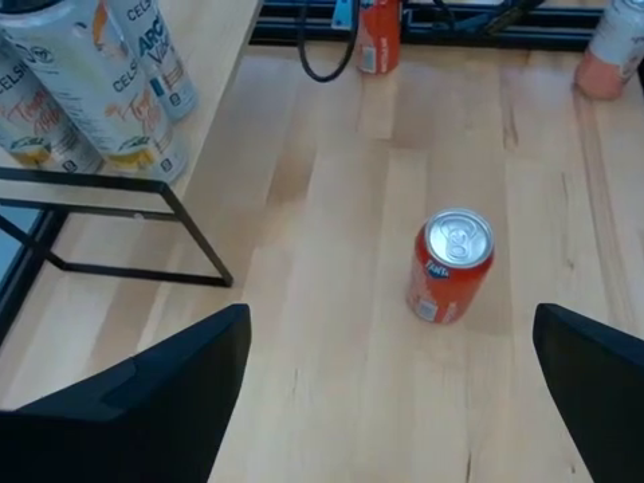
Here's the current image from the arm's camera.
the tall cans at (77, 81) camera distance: 26.1 cm
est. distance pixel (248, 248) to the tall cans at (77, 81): 26.3 cm
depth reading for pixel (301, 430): 39.6 cm
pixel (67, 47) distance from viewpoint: 24.4 cm
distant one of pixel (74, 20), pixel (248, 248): pixel (248, 248)
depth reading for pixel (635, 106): 54.4 cm
